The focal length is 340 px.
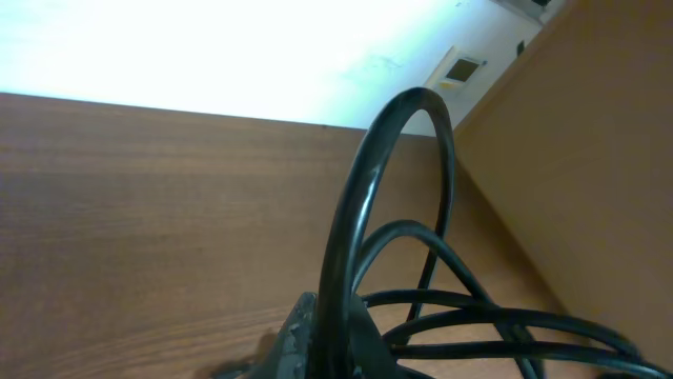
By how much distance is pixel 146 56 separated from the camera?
0.523m

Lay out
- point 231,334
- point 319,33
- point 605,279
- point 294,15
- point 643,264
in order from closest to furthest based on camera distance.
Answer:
point 231,334 → point 294,15 → point 319,33 → point 643,264 → point 605,279

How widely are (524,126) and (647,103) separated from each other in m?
0.245

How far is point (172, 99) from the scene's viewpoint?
0.600 metres

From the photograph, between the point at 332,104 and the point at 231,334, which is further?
the point at 332,104

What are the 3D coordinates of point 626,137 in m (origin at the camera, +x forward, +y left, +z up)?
(0.685, -0.587, 0.107)

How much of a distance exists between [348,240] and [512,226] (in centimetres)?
93.8

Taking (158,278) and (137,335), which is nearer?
(137,335)

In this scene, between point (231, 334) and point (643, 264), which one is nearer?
point (231, 334)

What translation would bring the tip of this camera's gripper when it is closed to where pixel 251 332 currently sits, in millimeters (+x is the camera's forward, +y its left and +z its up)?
(340, 109, -148)

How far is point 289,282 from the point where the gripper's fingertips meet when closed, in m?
0.428

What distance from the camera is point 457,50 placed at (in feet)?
2.490

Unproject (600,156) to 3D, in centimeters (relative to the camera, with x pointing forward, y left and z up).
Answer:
(72.4, -56.6, 7.3)

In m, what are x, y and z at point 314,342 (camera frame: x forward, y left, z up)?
(0.069, 0.005, -0.031)

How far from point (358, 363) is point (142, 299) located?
0.426m

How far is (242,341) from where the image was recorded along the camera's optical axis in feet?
1.388

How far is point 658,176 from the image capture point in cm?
64.4

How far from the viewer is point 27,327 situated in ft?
1.113

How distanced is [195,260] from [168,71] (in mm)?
315

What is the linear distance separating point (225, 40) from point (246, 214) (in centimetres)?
28.3

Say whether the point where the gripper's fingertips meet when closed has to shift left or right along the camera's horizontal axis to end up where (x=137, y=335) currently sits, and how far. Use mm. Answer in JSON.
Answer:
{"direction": "left", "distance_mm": 222}

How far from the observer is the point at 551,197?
31.93 inches

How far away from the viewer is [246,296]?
462 millimetres

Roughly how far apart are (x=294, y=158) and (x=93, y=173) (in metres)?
0.334

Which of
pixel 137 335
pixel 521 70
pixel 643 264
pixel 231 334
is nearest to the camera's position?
pixel 137 335

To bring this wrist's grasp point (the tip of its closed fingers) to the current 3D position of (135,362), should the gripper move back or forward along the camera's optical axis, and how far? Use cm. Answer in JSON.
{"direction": "forward", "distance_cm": 26.5}

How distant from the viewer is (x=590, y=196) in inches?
29.20
